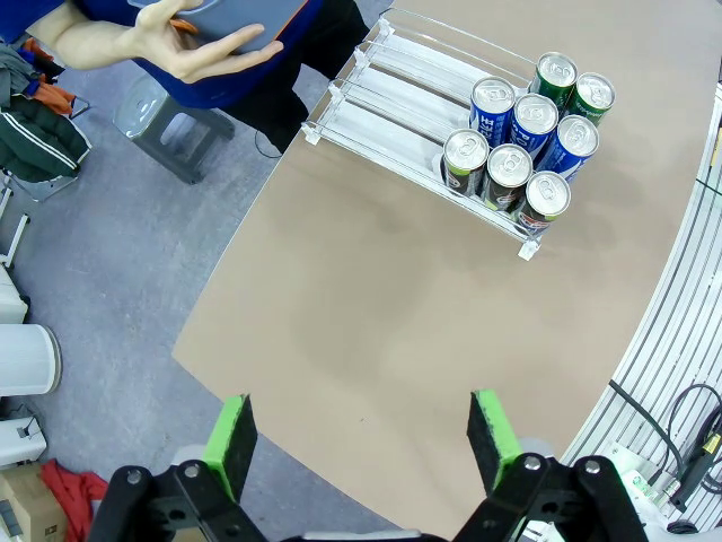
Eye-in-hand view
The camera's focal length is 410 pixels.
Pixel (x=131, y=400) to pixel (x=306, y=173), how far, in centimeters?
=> 158.7
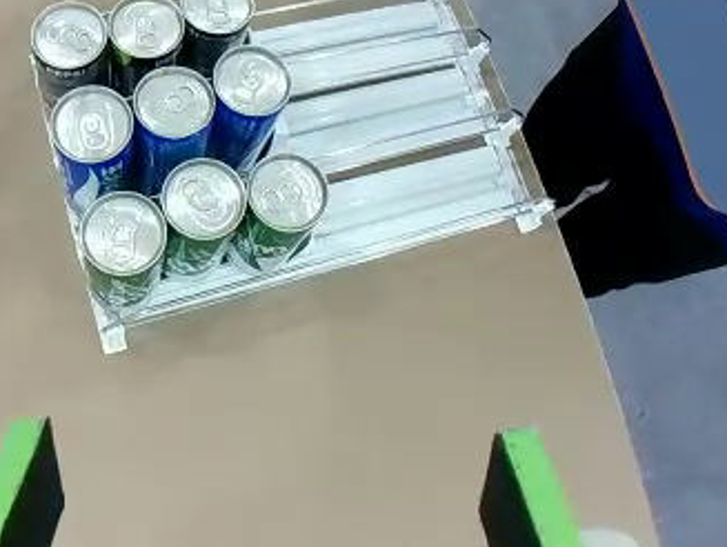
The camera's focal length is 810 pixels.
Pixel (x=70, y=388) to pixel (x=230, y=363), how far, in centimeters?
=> 12.1
